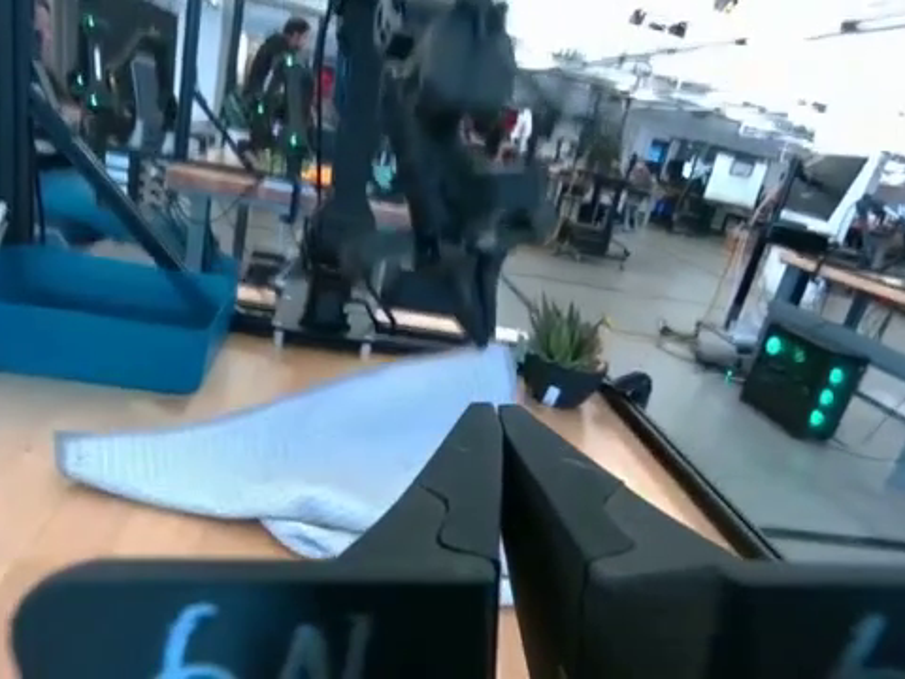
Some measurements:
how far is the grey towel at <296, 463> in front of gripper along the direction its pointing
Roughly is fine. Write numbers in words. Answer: thirteen inches
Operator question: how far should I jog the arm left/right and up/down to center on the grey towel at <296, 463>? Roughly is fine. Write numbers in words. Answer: four inches to the left, then eight inches down
